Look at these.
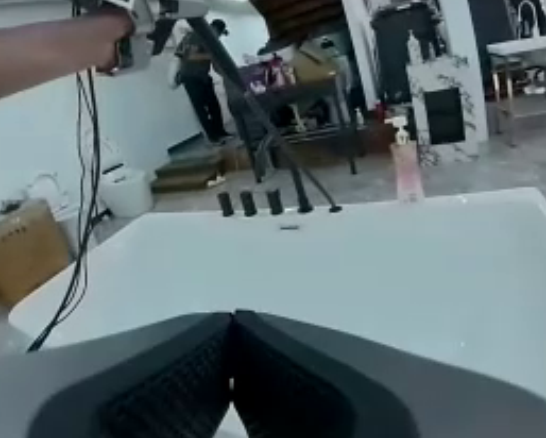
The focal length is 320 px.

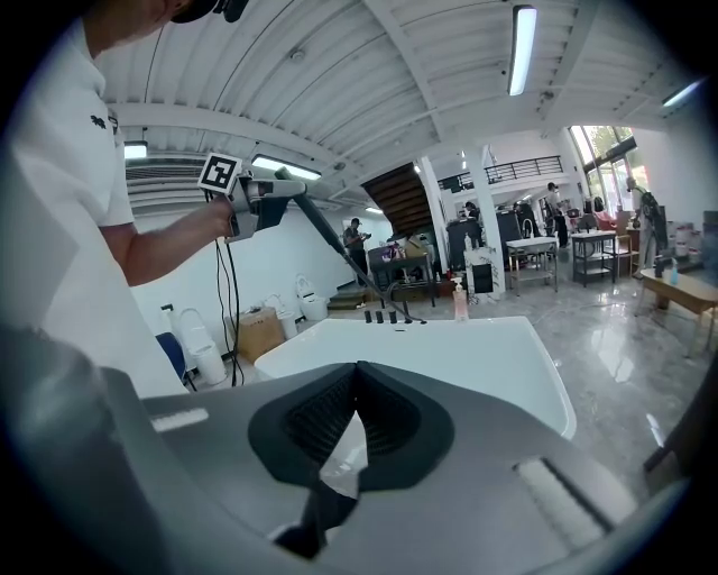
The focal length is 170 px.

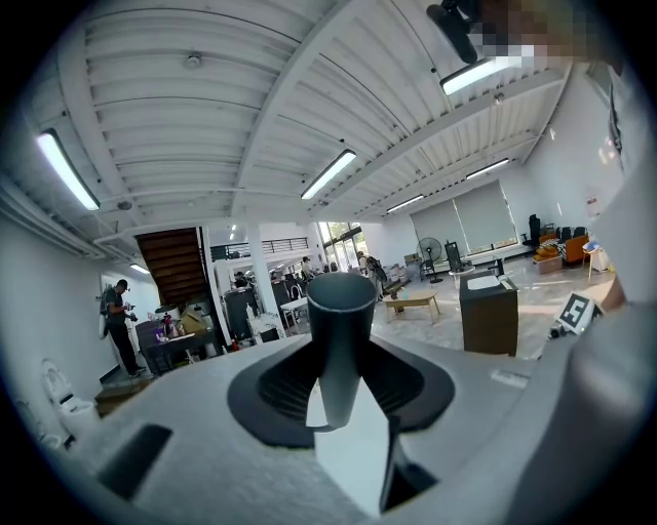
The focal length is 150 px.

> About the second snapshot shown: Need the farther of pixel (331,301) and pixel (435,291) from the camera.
pixel (331,301)
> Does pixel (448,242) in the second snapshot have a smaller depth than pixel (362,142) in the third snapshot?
No
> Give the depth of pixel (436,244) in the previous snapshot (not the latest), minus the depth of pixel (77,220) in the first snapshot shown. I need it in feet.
3.7
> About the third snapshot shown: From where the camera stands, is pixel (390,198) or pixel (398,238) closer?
pixel (390,198)
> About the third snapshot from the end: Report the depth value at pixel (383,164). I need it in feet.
9.0
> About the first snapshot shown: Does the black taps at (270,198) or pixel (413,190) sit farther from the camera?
black taps at (270,198)
